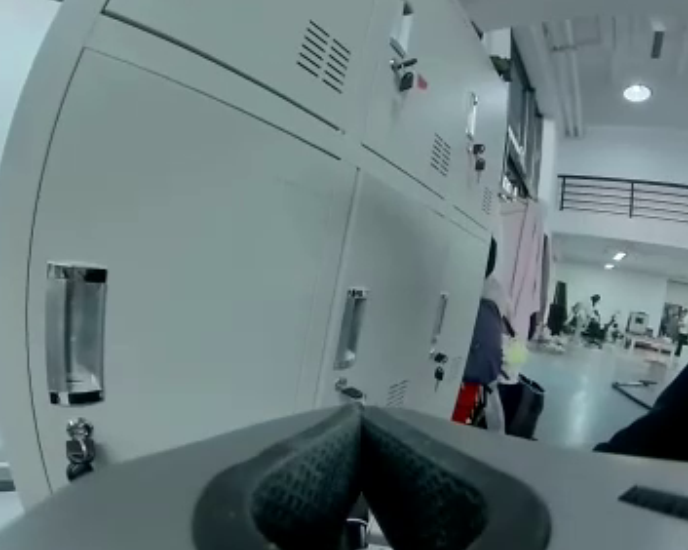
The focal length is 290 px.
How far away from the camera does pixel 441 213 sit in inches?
20.62

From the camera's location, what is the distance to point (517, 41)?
9.947ft

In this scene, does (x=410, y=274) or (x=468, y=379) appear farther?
(x=468, y=379)

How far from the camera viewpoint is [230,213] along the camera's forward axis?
0.803 feet

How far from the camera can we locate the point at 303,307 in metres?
0.32

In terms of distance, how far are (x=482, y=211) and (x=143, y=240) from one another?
71.2 centimetres

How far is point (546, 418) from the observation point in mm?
2825

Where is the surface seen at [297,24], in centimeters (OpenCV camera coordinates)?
(-5.1, -25.7, 24.5)

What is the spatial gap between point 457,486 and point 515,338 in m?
1.39

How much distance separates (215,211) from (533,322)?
163.3 cm

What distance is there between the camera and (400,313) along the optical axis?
47.5 centimetres

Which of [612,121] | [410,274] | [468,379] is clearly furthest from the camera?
[612,121]

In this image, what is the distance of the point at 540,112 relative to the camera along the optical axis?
3.99m

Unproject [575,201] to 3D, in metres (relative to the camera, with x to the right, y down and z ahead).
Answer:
(4.012, -1.257, 4.189)

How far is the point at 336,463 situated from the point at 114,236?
0.21 meters

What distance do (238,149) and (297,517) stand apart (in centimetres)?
25.7

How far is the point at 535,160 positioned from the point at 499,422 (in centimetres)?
441.0

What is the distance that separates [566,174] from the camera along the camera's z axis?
4273 millimetres

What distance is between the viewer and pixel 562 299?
449.6cm

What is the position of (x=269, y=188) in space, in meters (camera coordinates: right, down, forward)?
(-0.070, -0.082, 0.268)

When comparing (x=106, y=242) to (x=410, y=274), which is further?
(x=410, y=274)

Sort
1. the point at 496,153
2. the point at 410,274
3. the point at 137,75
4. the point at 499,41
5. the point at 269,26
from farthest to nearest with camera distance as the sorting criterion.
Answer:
the point at 499,41, the point at 496,153, the point at 410,274, the point at 269,26, the point at 137,75

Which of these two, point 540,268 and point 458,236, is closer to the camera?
point 458,236
